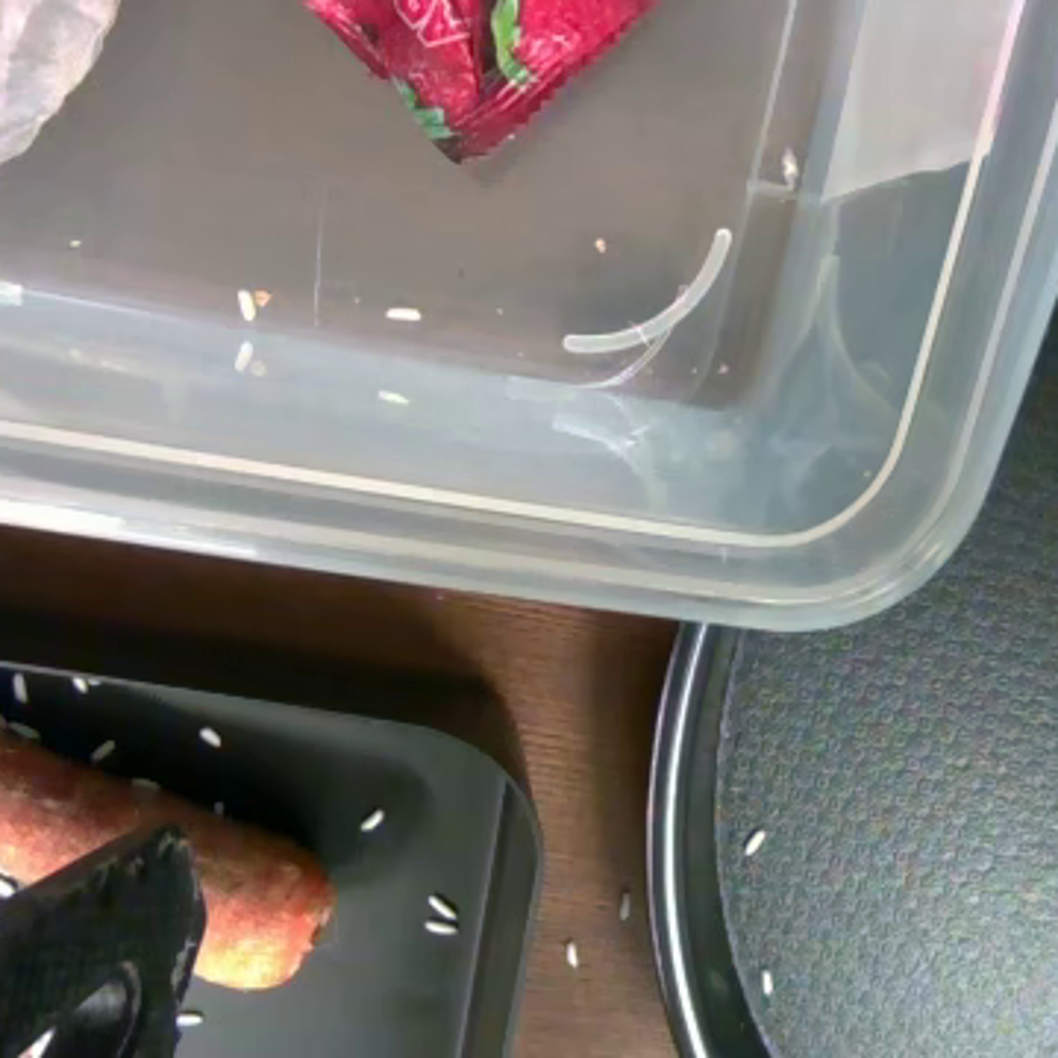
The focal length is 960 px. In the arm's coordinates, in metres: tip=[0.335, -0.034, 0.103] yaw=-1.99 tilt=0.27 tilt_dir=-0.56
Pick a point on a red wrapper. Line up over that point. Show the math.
Red wrapper: pixel (480, 57)
Going straight down, the gripper lands at: (643, 596)
Offset right in the image ≈ -0.029 m
Offset up in the image ≈ 0.101 m
Image right, in the arm's axes = (cos(yaw), sin(yaw)) = (cos(-1.99), sin(-1.99)) = (-0.407, -0.913)
Image up, in the arm's axes = (-sin(yaw), cos(yaw)) = (0.913, -0.407)
Move = offset right × image right + offset up × image up = -0.029 × (-0.407, -0.913) + 0.101 × (0.913, -0.407) = (0.104, -0.015) m
Goal = tip + move = (0.335, -0.034) + (0.104, -0.015) = (0.439, -0.049) m
Distance to move = √(0.104² + (-0.015)²) = 0.105 m
Lined up before the move (within 0.02 m)? 0.105 ≥ 0.02, so no
